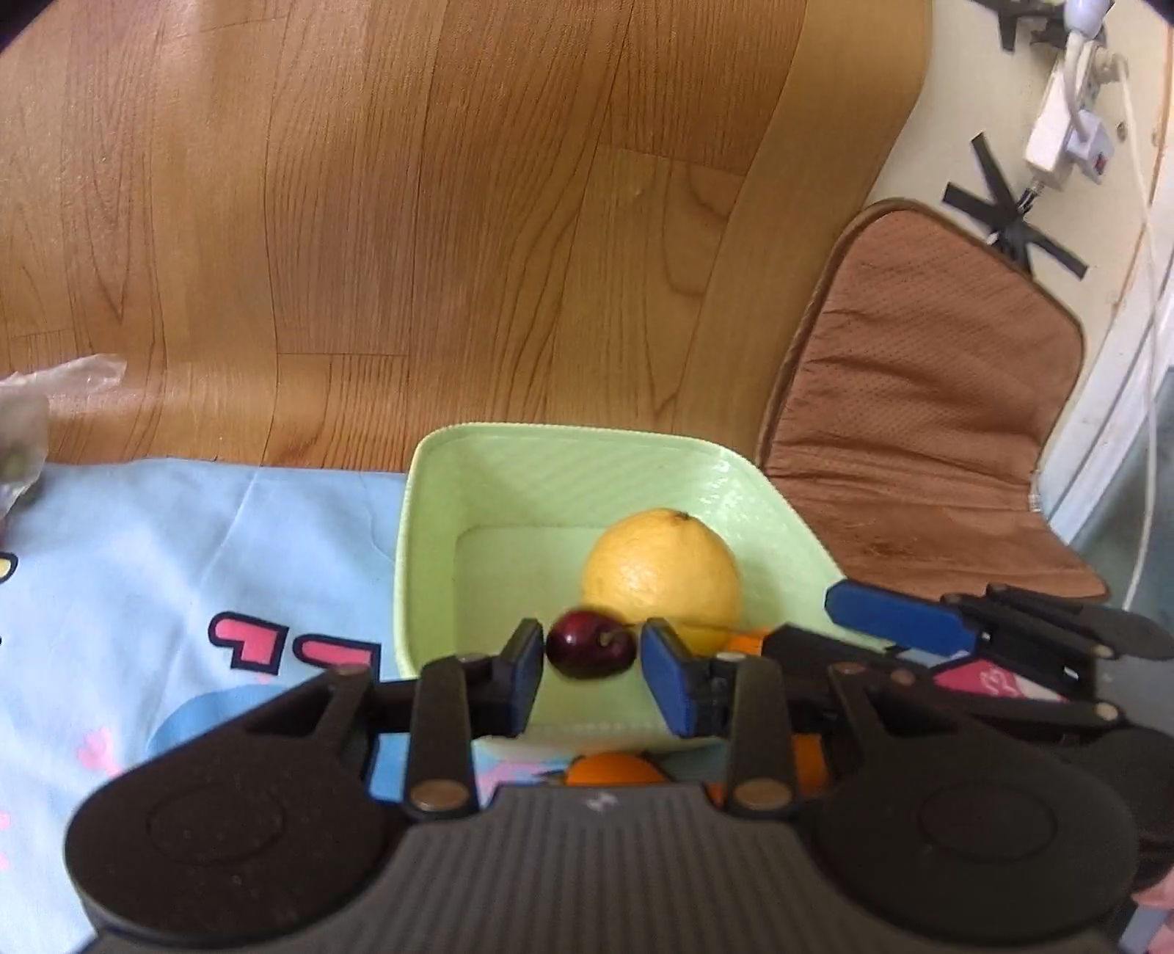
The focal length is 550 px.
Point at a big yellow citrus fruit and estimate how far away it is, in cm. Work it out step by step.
Position in the image: (664, 572)
Opposite edges: (596, 542), (741, 604)
Size in the image = sqrt((741 - 596)^2 + (604 - 542)^2) = 158 px
Real size: about 6.0 cm
Depth = focal length * real size / size in the image = 550 * 6.0 / 158 = 20.9 cm
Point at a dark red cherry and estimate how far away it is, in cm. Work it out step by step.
Position in the image: (591, 647)
Opposite edges: (590, 610), (590, 679)
Size in the image = 679 - 610 = 69 px
Real size: about 2.0 cm
Depth = focal length * real size / size in the image = 550 * 2.0 / 69 = 15.9 cm
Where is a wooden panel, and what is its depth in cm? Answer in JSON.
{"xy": [440, 220], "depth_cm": 25.8}
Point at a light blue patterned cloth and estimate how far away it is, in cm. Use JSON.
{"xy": [183, 558], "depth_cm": 20.5}
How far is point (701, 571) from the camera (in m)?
0.20
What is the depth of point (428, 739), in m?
0.07
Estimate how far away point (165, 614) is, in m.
0.18
